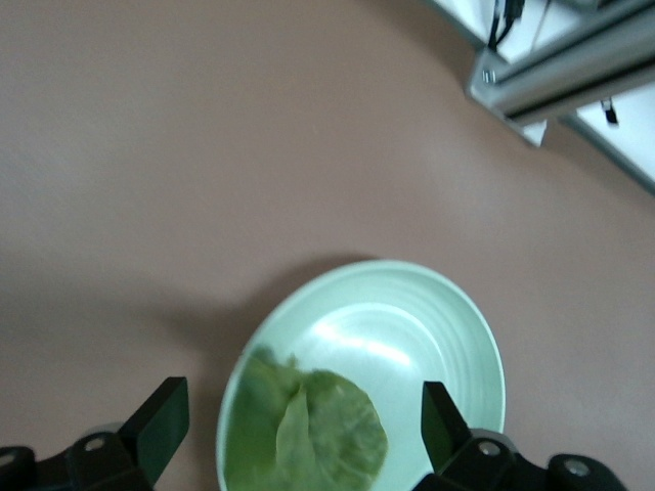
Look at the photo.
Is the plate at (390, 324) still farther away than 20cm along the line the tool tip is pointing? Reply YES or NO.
NO.
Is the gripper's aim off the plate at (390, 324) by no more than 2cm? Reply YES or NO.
NO.
